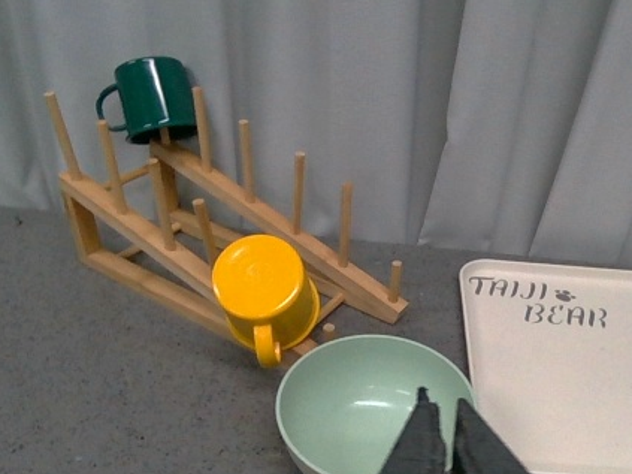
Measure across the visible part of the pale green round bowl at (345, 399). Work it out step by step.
True size ≈ 13.3 cm
Opposite edges: (287, 446), (462, 373)
Size in pixels = √((462 - 287)² + (446 - 373)²) = 190 px
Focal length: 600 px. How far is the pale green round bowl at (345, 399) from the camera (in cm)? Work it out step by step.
Depth = focal length · true size / size in pixels = 600 · 13.3 / 190 = 42.0 cm
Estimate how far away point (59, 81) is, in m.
0.608
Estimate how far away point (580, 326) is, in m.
0.584
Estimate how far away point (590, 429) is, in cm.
47.3
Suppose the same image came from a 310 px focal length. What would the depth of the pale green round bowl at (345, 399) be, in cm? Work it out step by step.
Depth = focal length · true size / size in pixels = 310 · 13.3 / 190 = 21.7 cm
